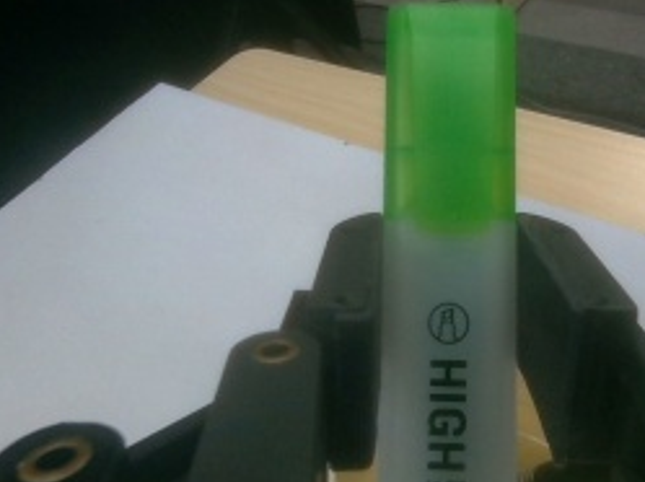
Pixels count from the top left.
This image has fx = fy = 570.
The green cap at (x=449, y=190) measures 1.9 cm across.
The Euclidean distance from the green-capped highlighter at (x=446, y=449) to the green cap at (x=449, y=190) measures 3.8 cm.
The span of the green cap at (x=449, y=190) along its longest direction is 3.5 cm.
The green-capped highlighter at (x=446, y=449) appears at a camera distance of 8.1 cm.
